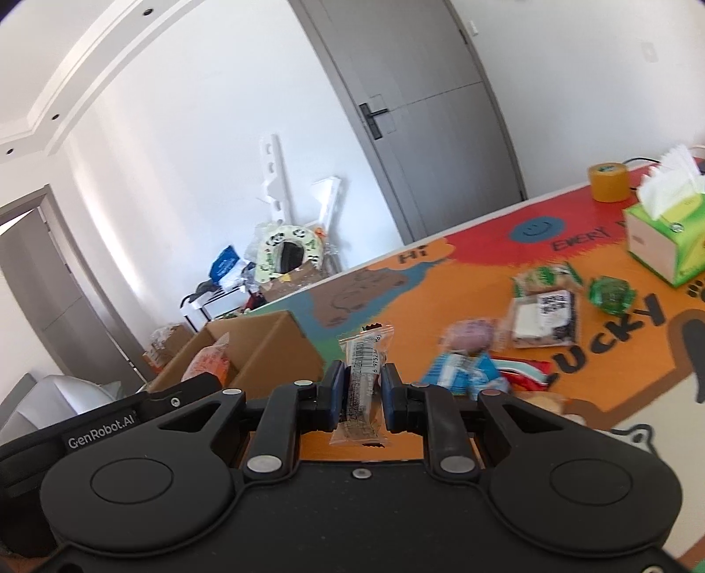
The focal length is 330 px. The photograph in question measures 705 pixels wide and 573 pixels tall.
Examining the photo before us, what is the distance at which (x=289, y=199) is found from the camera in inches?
74.90

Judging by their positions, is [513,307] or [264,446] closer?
[264,446]

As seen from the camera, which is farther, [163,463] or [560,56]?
[560,56]

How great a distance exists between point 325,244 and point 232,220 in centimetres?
70.2

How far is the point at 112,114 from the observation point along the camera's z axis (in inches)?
63.85

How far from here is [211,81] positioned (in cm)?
158.1

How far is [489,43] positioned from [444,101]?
18.18 inches

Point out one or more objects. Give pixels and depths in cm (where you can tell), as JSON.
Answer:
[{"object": "barcode", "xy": [364, 383], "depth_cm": 12.4}, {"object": "green tissue box", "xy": [664, 239]}]

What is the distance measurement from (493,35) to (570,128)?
2.119 feet

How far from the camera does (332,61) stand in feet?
5.067

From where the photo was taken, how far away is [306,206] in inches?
76.53

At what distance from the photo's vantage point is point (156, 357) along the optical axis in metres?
2.337

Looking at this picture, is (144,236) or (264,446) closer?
(264,446)

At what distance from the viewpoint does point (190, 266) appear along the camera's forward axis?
7.153ft

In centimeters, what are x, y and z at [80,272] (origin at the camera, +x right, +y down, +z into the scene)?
(-232.2, -14.7, 197.6)

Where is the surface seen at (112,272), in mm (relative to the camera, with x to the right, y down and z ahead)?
(-2112, -150, 2194)

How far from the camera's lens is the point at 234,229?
2.034 meters

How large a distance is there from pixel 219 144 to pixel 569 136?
6.250ft
